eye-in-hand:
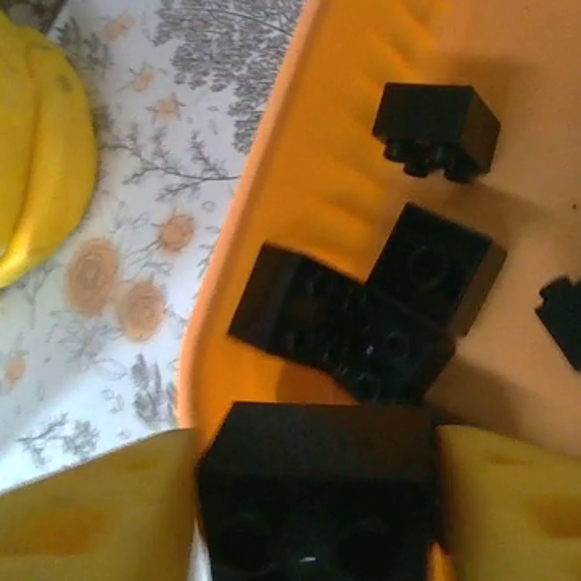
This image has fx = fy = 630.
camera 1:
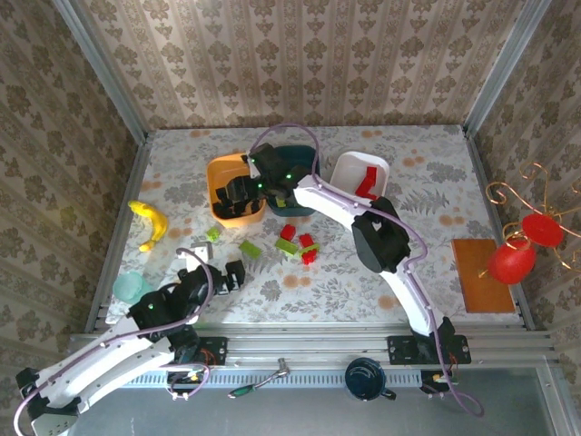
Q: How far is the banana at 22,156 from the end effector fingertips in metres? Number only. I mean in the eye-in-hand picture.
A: 0.252
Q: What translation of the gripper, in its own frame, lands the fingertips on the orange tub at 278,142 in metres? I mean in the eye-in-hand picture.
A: left: 0.011 / up: 0.012 / forward: 0.115
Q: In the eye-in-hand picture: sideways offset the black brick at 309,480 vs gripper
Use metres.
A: left: 0.002
